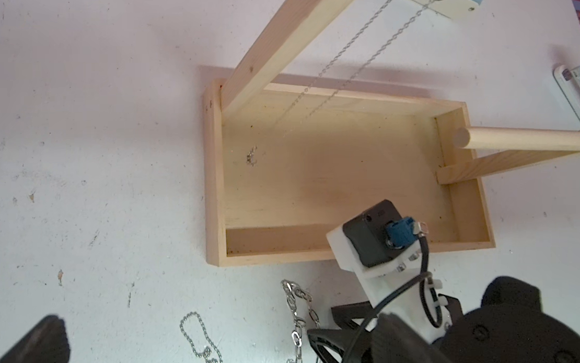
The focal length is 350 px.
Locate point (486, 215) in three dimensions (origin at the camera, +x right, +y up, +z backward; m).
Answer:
(0.200, -0.030, -0.426)

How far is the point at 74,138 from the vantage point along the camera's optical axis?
0.872ft

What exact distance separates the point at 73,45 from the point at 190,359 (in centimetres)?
27.2

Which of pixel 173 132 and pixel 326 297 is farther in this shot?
pixel 326 297

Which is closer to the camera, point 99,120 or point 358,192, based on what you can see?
point 99,120

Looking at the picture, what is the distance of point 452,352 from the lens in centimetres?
18.4

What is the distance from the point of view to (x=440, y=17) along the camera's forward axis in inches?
20.08

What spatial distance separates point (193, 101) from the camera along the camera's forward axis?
322 millimetres

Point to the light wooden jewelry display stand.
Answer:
(312, 166)

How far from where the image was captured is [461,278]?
446 mm

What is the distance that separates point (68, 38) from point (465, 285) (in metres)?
0.47

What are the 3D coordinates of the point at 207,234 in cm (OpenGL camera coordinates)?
(-7.3, -4.3, -30.6)

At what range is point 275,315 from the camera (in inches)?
13.13

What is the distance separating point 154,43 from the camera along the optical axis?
310 mm

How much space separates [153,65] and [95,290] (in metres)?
0.19

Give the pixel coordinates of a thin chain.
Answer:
[402, 33]

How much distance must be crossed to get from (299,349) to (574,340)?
0.21 metres

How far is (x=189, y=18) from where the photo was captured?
33.1 centimetres

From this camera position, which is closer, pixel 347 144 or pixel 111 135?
pixel 111 135
